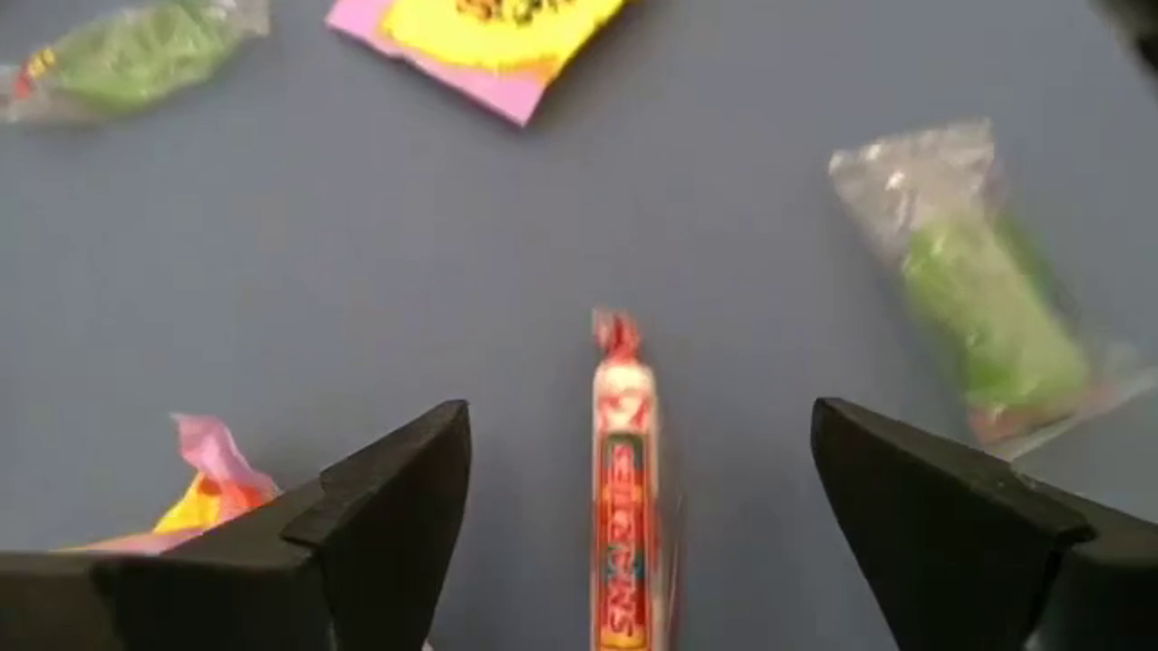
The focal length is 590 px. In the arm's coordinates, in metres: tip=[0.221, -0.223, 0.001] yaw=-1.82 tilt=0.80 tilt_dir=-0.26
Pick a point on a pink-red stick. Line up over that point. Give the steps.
Pink-red stick: pixel (623, 489)
Going straight down, the gripper lands at: (634, 444)
Gap right in the image ≈ -0.002 m
Gap up in the image ≈ -0.009 m
Image right, in the arm's axes = (cos(yaw), sin(yaw)) = (cos(-1.82), sin(-1.82)) = (-0.247, -0.969)
Image up, in the arm's axes = (-sin(yaw), cos(yaw)) = (0.969, -0.247)
Move = gap right × image right + gap up × image up = -0.002 × (-0.247, -0.969) + (-0.009) × (0.969, -0.247) = (-0.008, 0.004) m
Goal = tip + move = (0.221, -0.223) + (-0.008, 0.004) = (0.213, -0.219) m
Distance to move = √((-0.008)² + 0.004²) = 0.009 m
Lined up before moving (within 0.02 m)? 0.009 < 0.02, so yes
